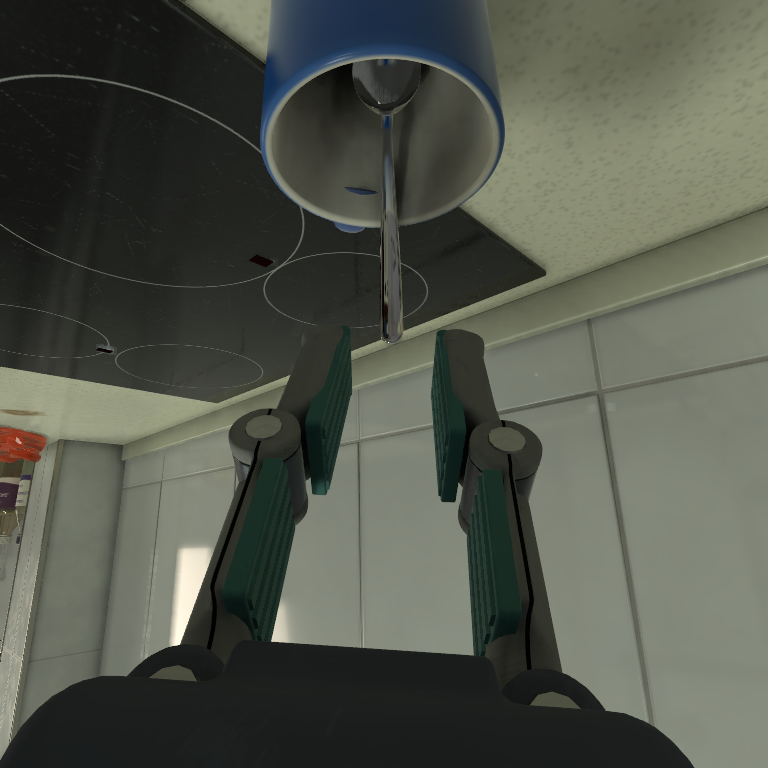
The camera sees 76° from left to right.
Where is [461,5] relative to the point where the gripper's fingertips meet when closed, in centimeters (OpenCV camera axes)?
(2.1, -11.1, 0.4)

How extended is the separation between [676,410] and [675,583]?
12.7 centimetres

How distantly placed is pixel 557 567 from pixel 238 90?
41.2 cm

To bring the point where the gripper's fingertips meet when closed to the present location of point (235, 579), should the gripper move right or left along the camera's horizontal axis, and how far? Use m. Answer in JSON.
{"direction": "left", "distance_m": 0.025}

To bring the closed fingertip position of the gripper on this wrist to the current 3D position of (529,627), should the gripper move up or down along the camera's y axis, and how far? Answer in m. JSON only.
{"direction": "down", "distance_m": 0.036}

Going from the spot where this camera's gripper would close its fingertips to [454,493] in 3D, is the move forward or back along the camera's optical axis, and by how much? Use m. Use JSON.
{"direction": "back", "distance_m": 0.019}

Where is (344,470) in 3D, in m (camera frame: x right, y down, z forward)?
(-0.051, 0.111, 0.629)

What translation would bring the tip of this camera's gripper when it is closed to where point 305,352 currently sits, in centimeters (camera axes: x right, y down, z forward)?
(-2.3, -1.0, -0.6)

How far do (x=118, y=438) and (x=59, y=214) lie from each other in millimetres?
914

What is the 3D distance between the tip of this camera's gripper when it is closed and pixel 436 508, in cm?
40.5

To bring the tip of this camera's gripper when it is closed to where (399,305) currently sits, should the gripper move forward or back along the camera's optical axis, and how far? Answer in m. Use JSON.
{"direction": "forward", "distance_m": 0.059}

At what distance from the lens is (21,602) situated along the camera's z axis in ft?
3.516

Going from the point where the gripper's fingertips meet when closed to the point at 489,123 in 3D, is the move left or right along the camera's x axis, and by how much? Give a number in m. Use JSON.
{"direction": "right", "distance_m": 0.033}

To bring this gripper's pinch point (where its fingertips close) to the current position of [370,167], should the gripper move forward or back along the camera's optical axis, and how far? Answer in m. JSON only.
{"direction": "forward", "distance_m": 0.069}

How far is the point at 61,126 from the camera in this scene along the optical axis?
0.848 feet

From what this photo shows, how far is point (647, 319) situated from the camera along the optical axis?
0.404 m

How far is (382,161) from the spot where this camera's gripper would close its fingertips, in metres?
0.108

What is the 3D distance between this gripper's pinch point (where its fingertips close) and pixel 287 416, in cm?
3.8

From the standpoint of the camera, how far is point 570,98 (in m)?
0.257

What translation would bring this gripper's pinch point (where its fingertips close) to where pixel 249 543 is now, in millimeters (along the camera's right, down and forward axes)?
(-24, 25, -55)
